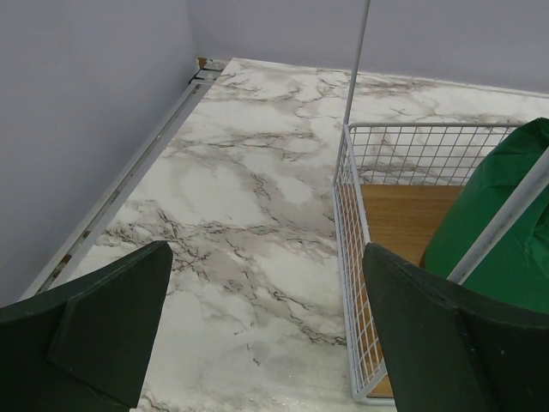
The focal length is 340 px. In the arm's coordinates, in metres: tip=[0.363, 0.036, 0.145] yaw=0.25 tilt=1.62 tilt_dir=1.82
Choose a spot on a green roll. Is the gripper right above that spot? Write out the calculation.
Green roll: pixel (511, 275)
Where the gripper would land: (267, 354)
Error right in the image ≈ 0.127 m
Error up in the image ≈ 0.003 m
Image right, in the arm's axes = (cos(yaw), sin(yaw)) = (cos(0.25), sin(0.25)) = (0.969, 0.247)
Image up, in the arm's axes = (-sin(yaw), cos(yaw)) = (-0.247, 0.969)
Move = error right × image right + error up × image up = 0.127 × (0.969, 0.247) + 0.003 × (-0.247, 0.969) = (0.122, 0.034) m
Target = tip + move = (0.363, 0.036) + (0.122, 0.034) = (0.485, 0.070) m
Distance to move = √(0.122² + 0.034²) = 0.127 m
Lined up (within 0.02 m)? 0.127 ≥ 0.02, so no
